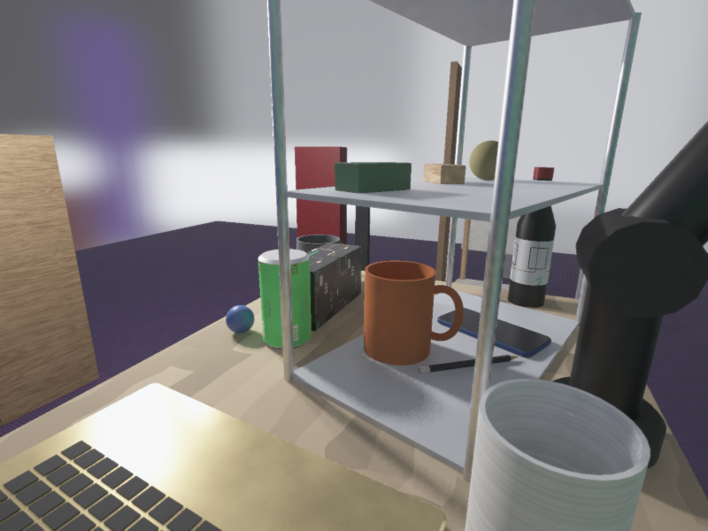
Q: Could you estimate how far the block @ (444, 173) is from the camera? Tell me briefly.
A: The estimated depth of the block @ (444, 173) from the camera is 49.9 centimeters.
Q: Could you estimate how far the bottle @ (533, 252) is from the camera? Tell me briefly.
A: The estimated depth of the bottle @ (533, 252) from the camera is 64.3 centimeters.
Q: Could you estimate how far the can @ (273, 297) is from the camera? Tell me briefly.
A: The estimated depth of the can @ (273, 297) from the camera is 49.5 centimeters.
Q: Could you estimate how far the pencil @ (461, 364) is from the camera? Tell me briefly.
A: The estimated depth of the pencil @ (461, 364) from the camera is 46.3 centimeters.
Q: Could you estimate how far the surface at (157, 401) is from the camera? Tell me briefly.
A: The estimated depth of the surface at (157, 401) from the camera is 38.8 centimeters.
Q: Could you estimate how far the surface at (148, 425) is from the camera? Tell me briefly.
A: The estimated depth of the surface at (148, 425) from the camera is 35.5 centimeters.
